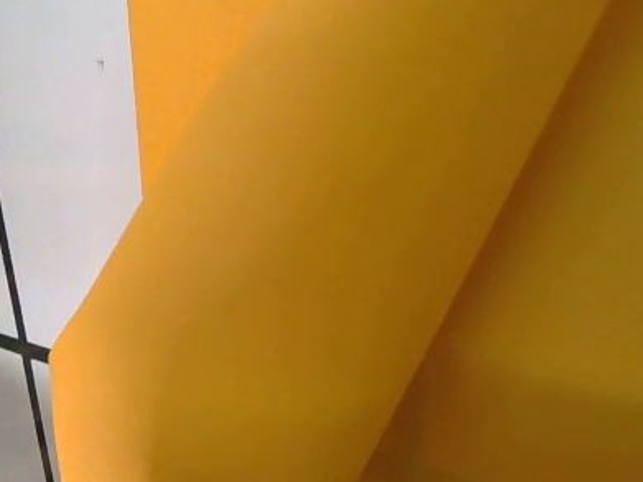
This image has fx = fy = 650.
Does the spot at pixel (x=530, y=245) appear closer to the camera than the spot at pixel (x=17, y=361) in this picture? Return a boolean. True
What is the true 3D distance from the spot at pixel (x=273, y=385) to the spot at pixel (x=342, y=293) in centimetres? About 1.6 cm
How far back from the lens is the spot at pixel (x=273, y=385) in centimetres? About 7.9 cm
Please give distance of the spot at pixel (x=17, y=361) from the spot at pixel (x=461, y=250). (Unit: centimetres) About 11.9 cm
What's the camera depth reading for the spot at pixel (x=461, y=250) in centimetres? About 7.2 cm
